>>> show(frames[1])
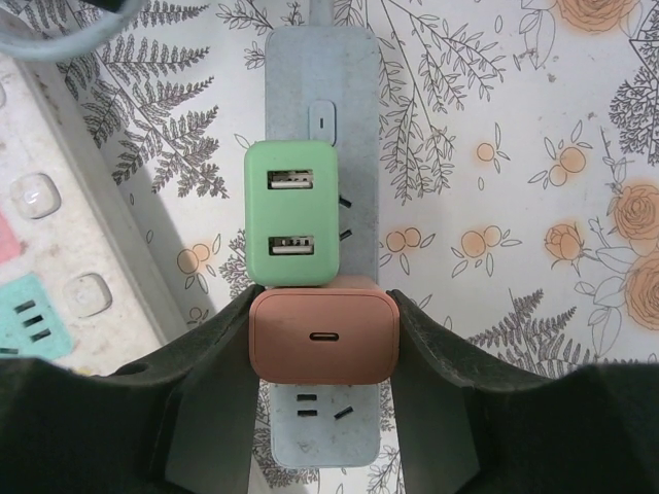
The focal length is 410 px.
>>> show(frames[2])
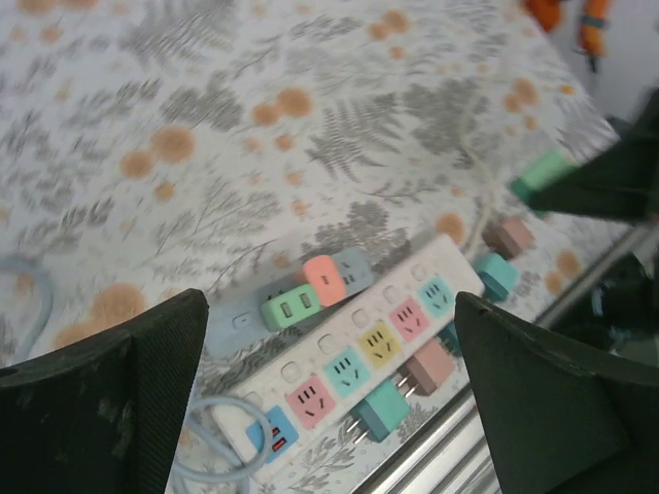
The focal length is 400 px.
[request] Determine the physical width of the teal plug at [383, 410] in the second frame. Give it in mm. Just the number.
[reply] 46
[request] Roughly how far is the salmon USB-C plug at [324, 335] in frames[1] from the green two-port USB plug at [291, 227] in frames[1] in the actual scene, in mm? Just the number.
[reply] 31
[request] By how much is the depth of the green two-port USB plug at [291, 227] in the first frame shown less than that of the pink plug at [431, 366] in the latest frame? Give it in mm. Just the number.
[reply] 291
